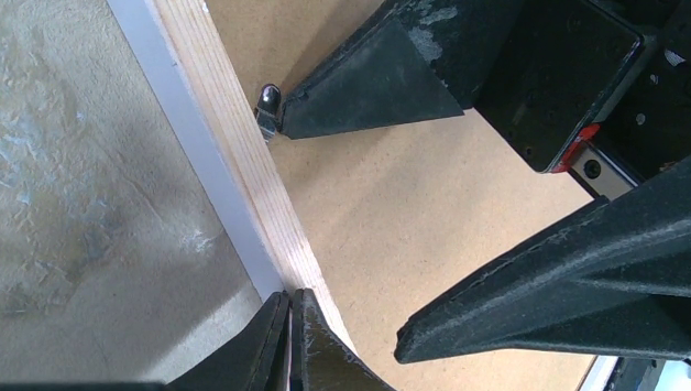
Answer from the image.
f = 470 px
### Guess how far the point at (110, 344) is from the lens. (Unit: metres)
0.126 m

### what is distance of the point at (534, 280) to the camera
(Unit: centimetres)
8.8 cm

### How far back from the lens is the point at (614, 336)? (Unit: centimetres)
11.4 cm

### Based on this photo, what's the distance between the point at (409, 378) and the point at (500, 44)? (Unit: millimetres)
152 mm

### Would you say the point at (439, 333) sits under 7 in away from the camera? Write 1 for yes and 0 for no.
1

